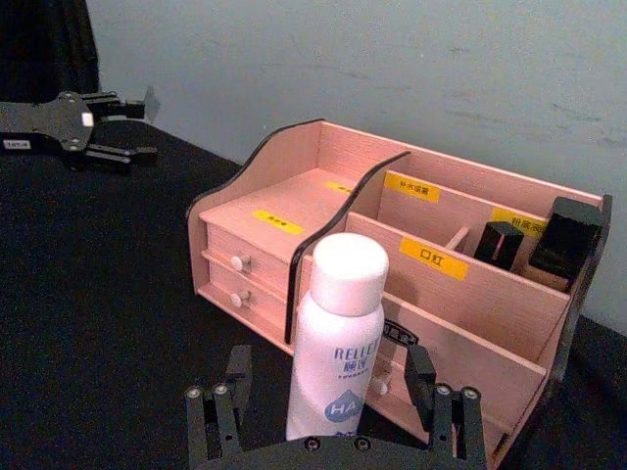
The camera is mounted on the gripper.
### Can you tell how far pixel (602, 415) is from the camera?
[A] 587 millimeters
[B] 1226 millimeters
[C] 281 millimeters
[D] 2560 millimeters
C

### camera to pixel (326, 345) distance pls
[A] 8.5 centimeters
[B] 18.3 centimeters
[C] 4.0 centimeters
B

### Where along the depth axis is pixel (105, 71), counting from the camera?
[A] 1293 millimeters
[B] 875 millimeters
B

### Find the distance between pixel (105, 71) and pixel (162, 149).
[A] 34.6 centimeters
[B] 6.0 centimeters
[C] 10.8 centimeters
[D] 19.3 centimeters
A

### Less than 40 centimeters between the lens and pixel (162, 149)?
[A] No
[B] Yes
A

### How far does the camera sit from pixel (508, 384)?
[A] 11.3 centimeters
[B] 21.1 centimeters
B

